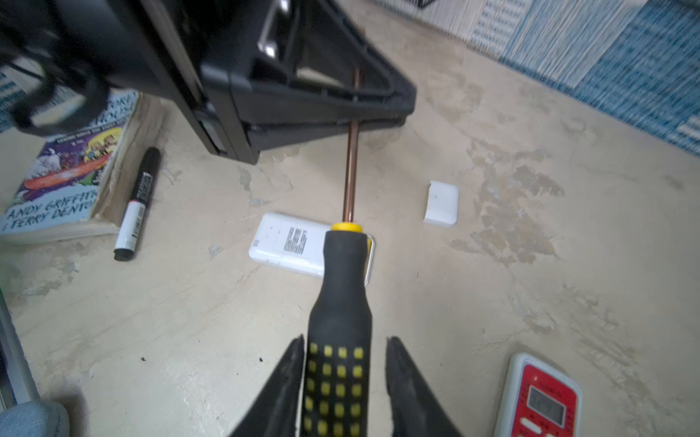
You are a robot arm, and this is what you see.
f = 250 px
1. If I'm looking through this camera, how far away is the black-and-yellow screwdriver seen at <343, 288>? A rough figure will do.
92 millimetres
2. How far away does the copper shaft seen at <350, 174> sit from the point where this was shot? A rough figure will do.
115 millimetres
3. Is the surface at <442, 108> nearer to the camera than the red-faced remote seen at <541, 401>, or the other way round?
the red-faced remote seen at <541, 401>
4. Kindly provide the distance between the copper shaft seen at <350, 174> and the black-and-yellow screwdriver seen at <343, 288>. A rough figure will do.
49 millimetres
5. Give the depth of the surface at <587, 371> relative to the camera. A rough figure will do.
225 millimetres
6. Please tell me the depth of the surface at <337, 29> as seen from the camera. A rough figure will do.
112 millimetres
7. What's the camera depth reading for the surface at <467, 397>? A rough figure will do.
216 millimetres
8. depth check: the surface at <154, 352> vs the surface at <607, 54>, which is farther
the surface at <607, 54>
